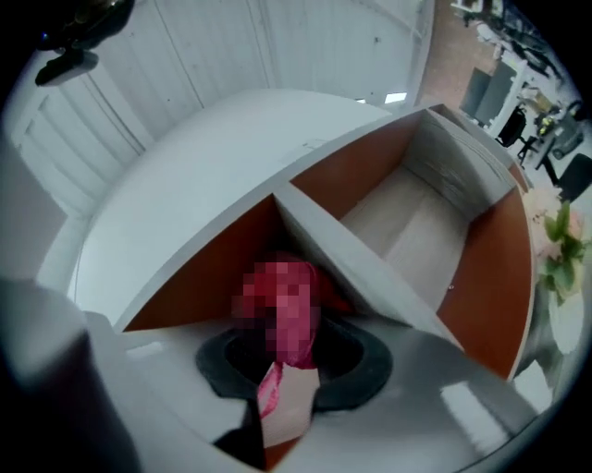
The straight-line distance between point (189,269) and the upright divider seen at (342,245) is 86 millimetres.
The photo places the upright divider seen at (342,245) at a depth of 64 millimetres.
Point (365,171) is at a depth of 148 millimetres.
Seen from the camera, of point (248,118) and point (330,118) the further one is point (248,118).
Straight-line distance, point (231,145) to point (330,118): 334 millimetres.
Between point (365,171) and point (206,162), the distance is 437 millimetres.
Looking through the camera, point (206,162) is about 356 millimetres away.
